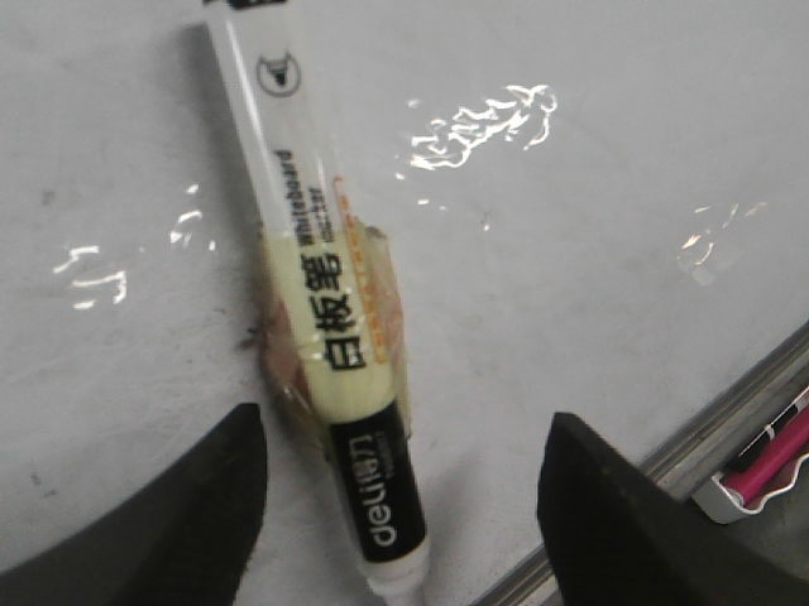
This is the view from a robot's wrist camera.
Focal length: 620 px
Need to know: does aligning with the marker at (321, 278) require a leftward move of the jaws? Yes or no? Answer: Yes
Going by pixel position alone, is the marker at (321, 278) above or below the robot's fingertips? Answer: Above
